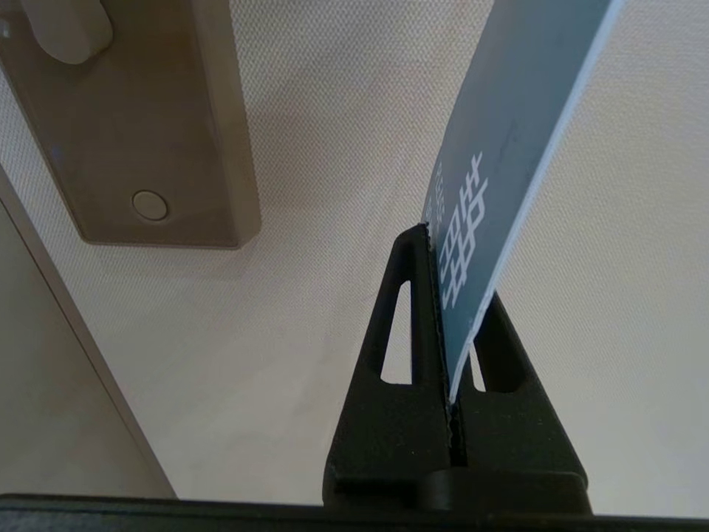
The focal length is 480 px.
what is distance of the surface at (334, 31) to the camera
161 millimeters

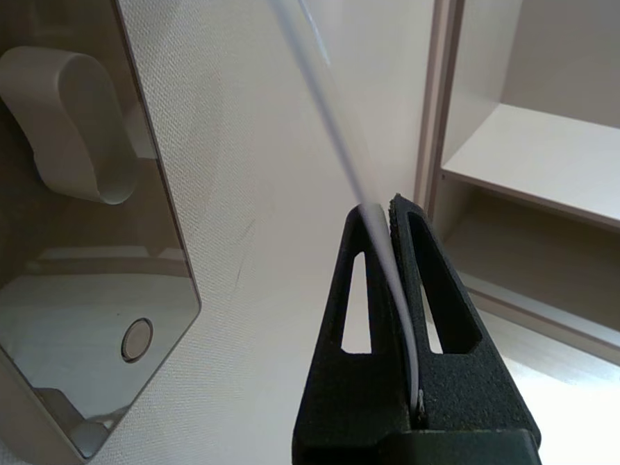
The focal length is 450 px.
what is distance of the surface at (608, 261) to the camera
1312 millimeters

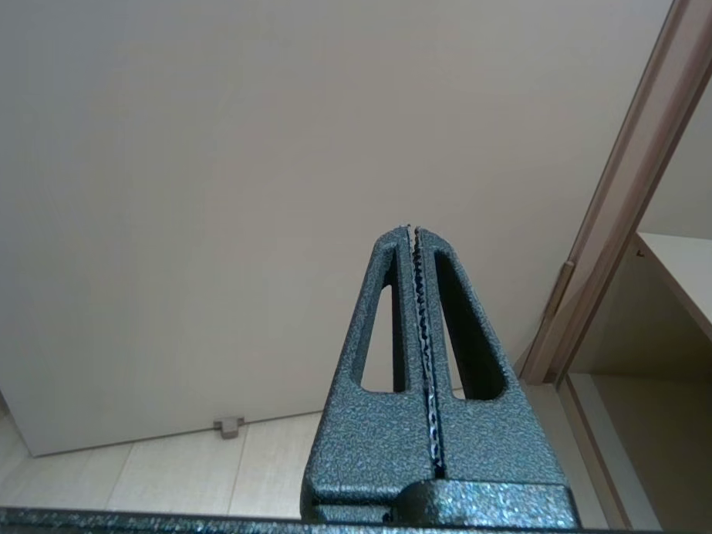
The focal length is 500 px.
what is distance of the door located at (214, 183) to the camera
611 millimeters

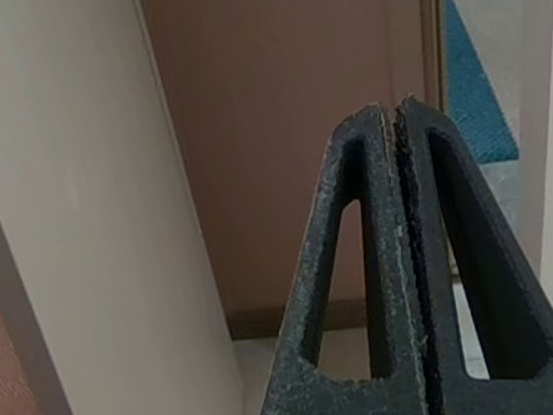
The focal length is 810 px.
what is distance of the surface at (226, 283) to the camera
1071 millimeters

